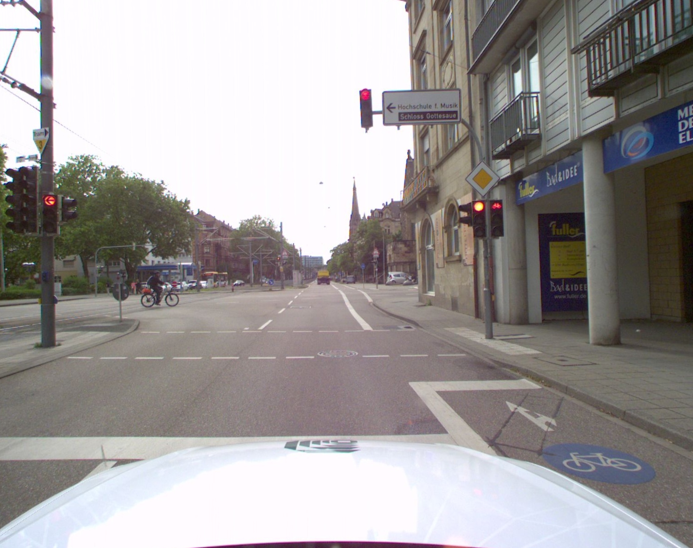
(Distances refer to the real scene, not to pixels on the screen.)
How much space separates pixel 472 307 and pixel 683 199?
233 inches

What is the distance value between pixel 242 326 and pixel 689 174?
12164 millimetres

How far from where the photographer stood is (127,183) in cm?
6302

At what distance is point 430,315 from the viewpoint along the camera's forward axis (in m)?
15.3

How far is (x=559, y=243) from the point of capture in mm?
12719

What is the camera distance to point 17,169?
888cm

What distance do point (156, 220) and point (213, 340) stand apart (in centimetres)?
6891

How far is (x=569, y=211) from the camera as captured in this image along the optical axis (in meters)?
12.7

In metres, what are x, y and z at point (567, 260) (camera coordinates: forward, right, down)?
(12.71, 5.96, -0.37)

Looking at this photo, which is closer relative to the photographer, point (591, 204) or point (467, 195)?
point (591, 204)

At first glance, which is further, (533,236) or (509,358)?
(533,236)

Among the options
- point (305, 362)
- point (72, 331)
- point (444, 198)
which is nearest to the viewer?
point (305, 362)

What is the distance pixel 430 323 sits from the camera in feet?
43.5

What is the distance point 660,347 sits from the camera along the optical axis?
8.23 m

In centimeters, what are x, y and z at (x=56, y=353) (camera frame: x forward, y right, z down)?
(823, -563, 152)

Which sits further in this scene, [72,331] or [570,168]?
[72,331]

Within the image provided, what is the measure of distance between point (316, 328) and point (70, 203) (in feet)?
22.5

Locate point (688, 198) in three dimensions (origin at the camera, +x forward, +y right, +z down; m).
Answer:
(11.39, 8.16, -1.78)

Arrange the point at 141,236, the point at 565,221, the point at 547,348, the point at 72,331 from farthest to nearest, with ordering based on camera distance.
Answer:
the point at 141,236 > the point at 565,221 > the point at 72,331 > the point at 547,348

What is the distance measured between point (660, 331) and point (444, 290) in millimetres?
7993

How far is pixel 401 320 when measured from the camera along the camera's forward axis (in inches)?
603

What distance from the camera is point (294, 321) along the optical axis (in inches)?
600

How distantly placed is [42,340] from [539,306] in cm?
1273
